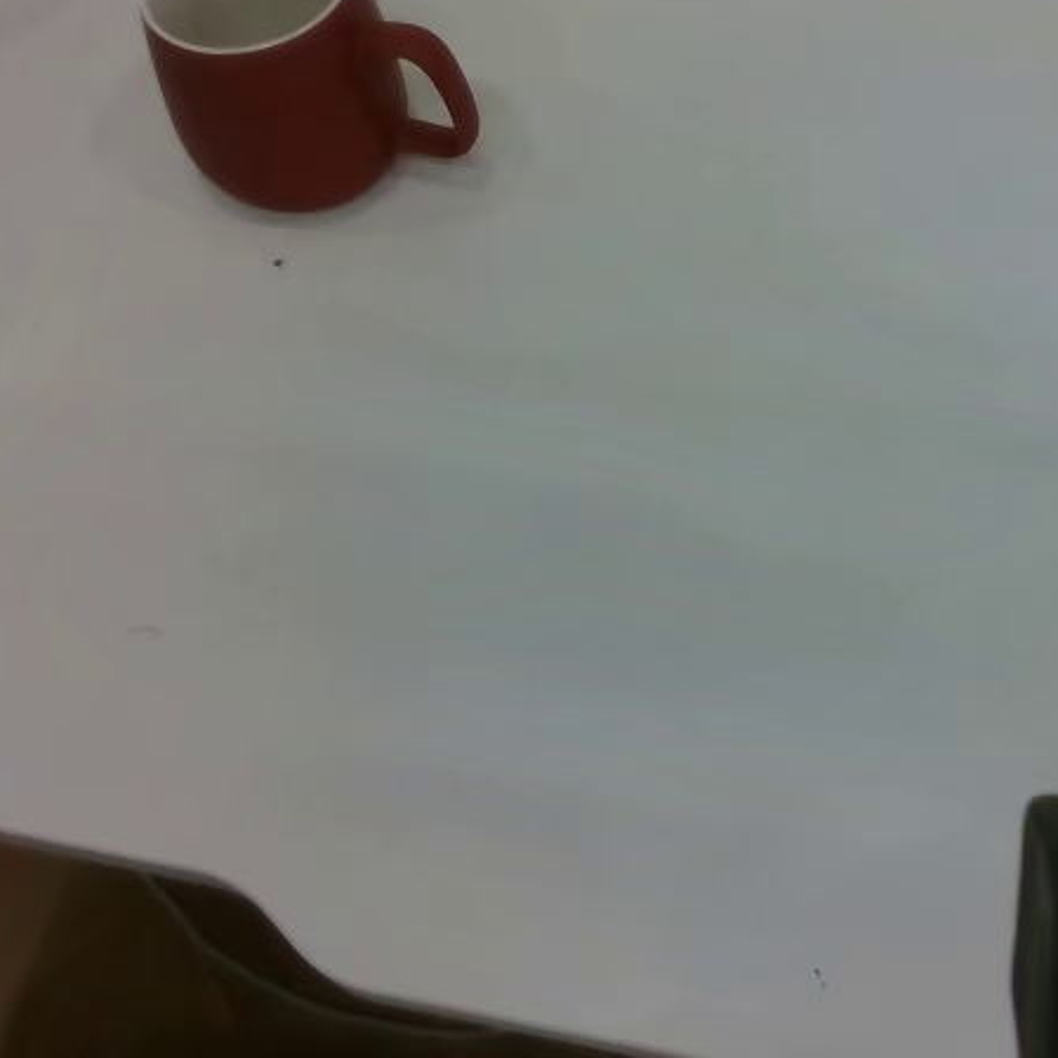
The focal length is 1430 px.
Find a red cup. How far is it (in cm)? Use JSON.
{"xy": [272, 104], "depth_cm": 54.3}
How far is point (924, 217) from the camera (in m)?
0.587
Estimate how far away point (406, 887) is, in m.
0.461
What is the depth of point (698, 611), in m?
0.505
